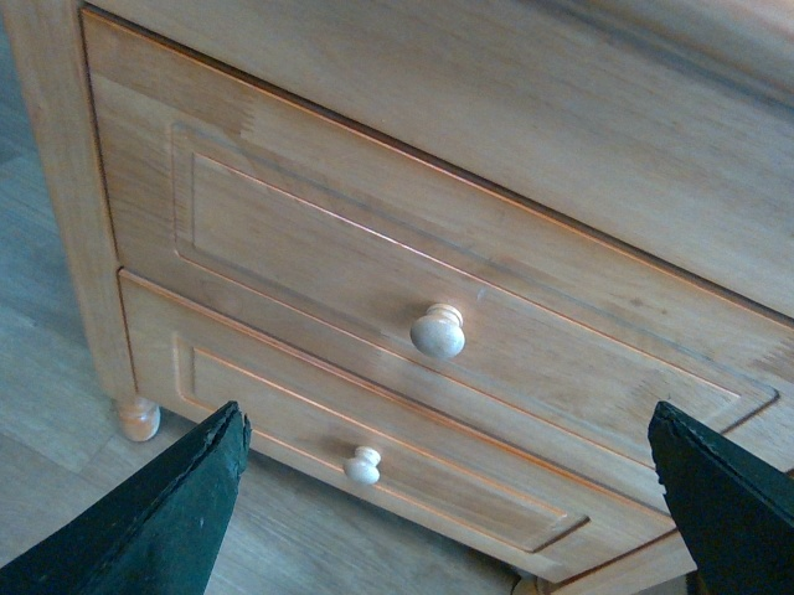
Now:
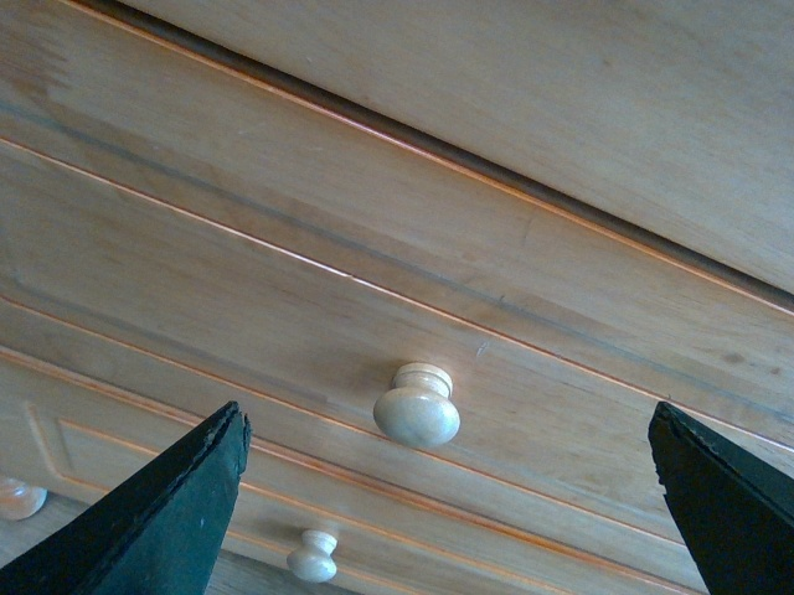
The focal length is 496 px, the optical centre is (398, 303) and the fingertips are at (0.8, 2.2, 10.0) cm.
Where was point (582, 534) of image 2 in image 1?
[560, 451]
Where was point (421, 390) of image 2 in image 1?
[440, 317]
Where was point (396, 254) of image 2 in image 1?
[427, 230]
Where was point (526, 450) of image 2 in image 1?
[514, 373]
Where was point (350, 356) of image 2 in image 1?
[397, 298]
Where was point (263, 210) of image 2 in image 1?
[351, 201]
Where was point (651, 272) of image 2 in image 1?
[577, 243]
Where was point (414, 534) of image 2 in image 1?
[438, 451]
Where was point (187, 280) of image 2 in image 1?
[300, 245]
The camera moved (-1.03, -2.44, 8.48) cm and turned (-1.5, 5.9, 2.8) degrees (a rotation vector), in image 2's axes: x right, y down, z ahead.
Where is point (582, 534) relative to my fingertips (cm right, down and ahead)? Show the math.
Match in image 1: (560, 451)
Lens distortion: small
Without the rotation = (560, 451) rotated by (1.5, -5.9, -2.8) degrees = (511, 426)
Disparity in y = 426 - 534 = -108 px
Pixels from centre = 426 - 303 = 123 px
Depth = (focal length · move down - pixels from centre · move ahead) / disparity = (496 · (-2.44) - 123 · 8.48) / (-108) = (-1210.24 - 1043.04) / (-108) = -2253.28 / (-108) = 20.9 cm
Right of the camera = (x - centre x) · depth / focal length = (582 - 398) · 20.9 / 496 = 7.8 cm
Down from the camera = (y - centre y) · depth / focal length = (534 - 303) · 20.9 / 496 = 9.7 cm
From the fingertips = (right, down, depth) - fingertips = (7.8, 9.7, 20.9) - (0.8, 2.2, 10.0) = (7.0, 7.5, 10.9) cm
Between the fingers? no
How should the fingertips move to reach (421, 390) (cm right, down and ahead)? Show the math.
Match in image 1: (440, 317)
Lens distortion: small
Without the rotation = (440, 317) rotated by (1.5, -5.9, -2.8) degrees = (389, 303)
Disparity in y = 303 - 390 = -87 px
Pixels from centre = 303 - 303 = 0 px
Depth = (focal length · move down - pixels from centre · move ahead) / disparity = (496 · (-2.44) - 0 · 8.48) / (-87) = (-1210.24 - 0) / (-87) = -1210.24 / (-87) = 13.9 cm
Right of the camera = (x - centre x) · depth / focal length = (421 - 398) · 13.9 / 496 = 0.6 cm
Down from the camera = (y - centre y) · depth / focal length = (390 - 303) · 13.9 / 496 = 2.4 cm
From the fingertips = (right, down, depth) - fingertips = (0.6, 2.4, 13.9) - (0.8, 2.2, 10.0) = (-0.2, 0.2, 3.9) cm
Between the fingers? no
